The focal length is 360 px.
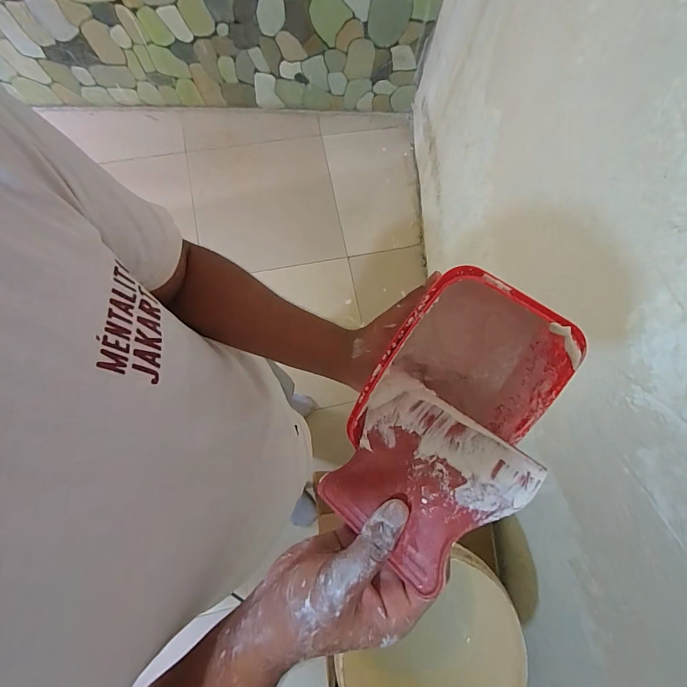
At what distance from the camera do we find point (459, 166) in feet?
3.943

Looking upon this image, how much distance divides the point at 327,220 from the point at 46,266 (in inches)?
60.14

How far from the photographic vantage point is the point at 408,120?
5.702 ft

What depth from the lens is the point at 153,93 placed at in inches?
60.63

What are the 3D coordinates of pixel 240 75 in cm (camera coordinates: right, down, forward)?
(-42.7, -112.2, 146.8)

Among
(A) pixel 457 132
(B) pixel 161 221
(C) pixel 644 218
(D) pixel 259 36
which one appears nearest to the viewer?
(B) pixel 161 221

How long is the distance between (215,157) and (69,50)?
58.6 cm

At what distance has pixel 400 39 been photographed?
1366 mm

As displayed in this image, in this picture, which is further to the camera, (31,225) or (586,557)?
(586,557)

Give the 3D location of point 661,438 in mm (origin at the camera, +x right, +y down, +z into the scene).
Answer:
(448, 131, 507)

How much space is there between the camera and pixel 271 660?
22.8 cm

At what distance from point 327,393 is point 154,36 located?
147.8 centimetres

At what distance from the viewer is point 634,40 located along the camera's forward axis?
50.9cm

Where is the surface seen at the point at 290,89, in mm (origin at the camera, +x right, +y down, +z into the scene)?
(-232, -1126, 1555)

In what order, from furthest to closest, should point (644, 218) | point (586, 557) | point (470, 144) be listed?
point (470, 144)
point (586, 557)
point (644, 218)

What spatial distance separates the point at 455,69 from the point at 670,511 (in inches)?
54.88

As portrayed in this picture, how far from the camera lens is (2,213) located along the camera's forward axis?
6.99 inches

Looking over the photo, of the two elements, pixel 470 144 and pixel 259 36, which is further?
pixel 259 36

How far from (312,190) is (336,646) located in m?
1.694

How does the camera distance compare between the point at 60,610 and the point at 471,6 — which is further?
the point at 471,6

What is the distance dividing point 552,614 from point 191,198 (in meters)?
1.823

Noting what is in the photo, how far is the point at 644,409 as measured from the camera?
53.0 cm

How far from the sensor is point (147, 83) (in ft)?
4.896
